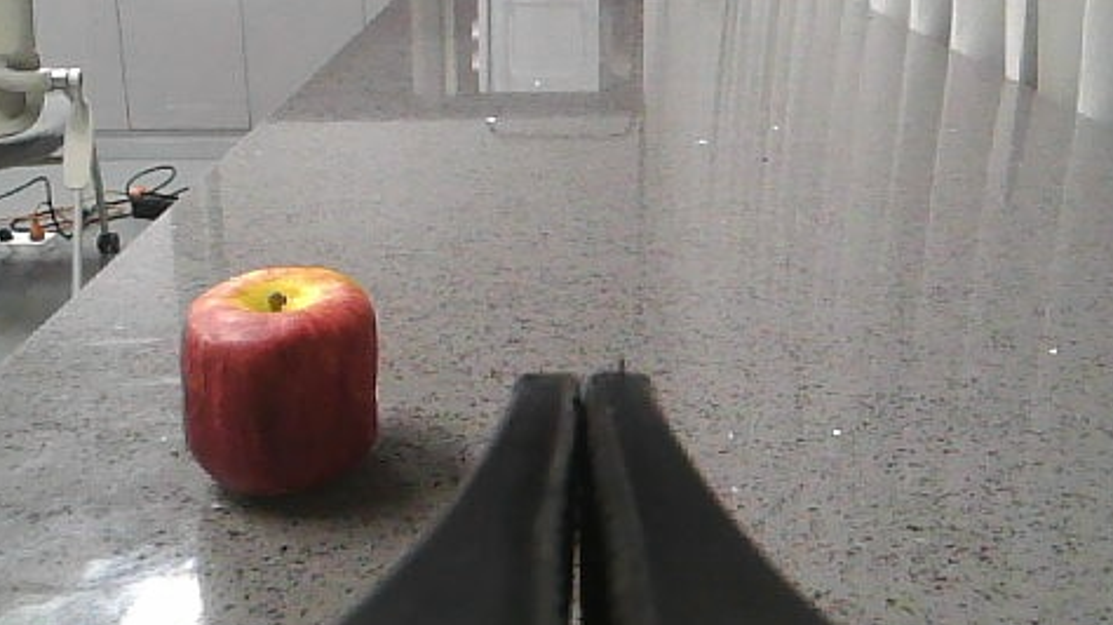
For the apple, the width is six centimetres.
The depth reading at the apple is thirty-seven centimetres.
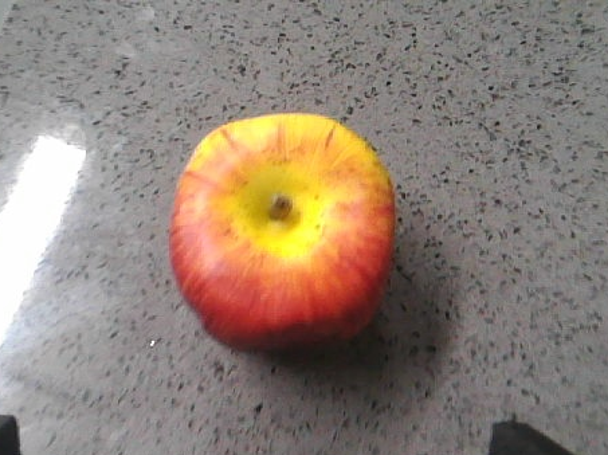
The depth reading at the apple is seventeen centimetres.
